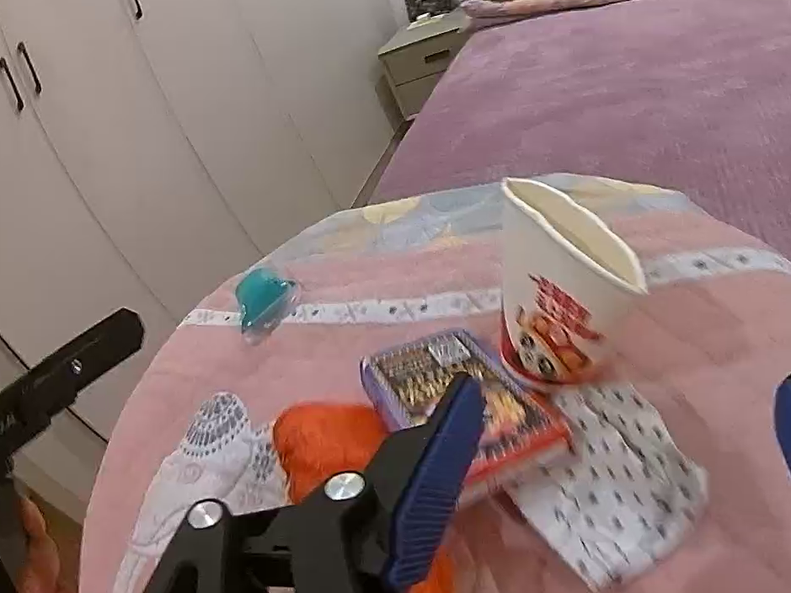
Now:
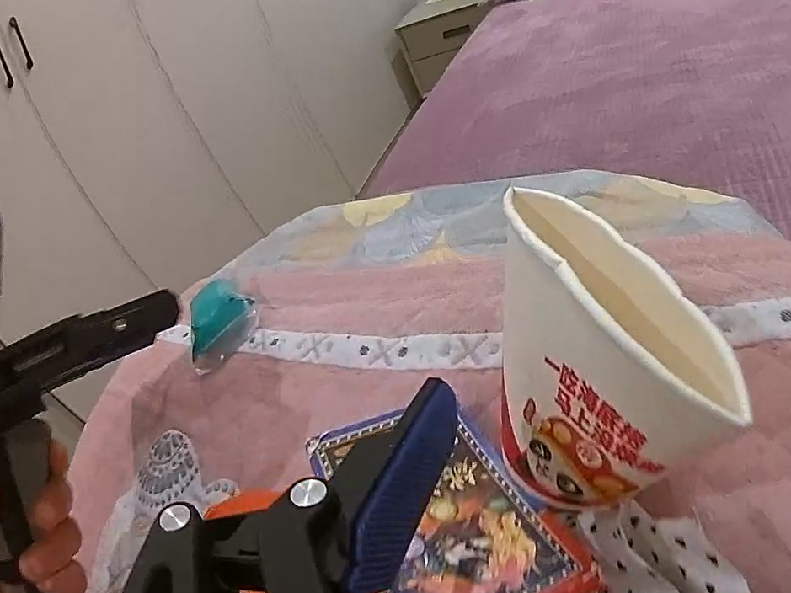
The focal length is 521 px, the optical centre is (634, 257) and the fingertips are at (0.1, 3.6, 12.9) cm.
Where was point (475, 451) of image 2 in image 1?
[482, 358]
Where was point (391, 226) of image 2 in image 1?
[405, 222]
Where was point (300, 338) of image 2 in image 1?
[337, 307]
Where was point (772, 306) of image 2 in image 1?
[689, 258]
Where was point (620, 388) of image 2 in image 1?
[575, 284]
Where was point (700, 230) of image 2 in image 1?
[642, 212]
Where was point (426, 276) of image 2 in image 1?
[438, 256]
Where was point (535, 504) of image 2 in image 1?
[525, 387]
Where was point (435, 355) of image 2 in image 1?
[449, 308]
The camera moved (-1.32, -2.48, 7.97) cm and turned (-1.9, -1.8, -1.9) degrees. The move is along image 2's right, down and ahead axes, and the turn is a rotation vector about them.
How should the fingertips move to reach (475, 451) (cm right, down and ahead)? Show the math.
Match in image 1: (482, 358)
Lens distortion: too large to triangulate
Depth by eye ≈ 15.0 cm
Right of the camera ≈ -5.0 cm
Down from the camera ≈ 6.1 cm
Offset = (right, down, depth) − fingertips = (-5.0, 6.1, 15.0) − (0.1, 3.6, 12.9) = (-5.1, 2.5, 2.1) cm
Would closing now pinch that exact spot? no
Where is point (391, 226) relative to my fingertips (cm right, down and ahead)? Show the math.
Match in image 1: (405, 222)
Lens distortion: large, but it has little effect on this depth
Corrected for the turn = (405, 222) rotated by (1.9, 1.8, 1.9) degrees = (425, 198)
Shift in x = 425 − 391 = 34 px
Pixels from centre = 425 − 634 = -209 px
Depth = (focal length × move right − pixels from centre × move ahead) / shift = (521 × (-1.32) − (-209) × 7.97) / 34 = (-687.72 − (-1665.73)) / 34 = 978.01 / 34 = 28.8 cm
Right of the camera ≈ -14.5 cm
Down from the camera ≈ -1.9 cm
Offset = (right, down, depth) − fingertips = (-14.5, -1.9, 28.8) − (0.1, 3.6, 12.9) = (-14.6, -5.5, 15.9) cm
Would closing now pinch that exact spot? no
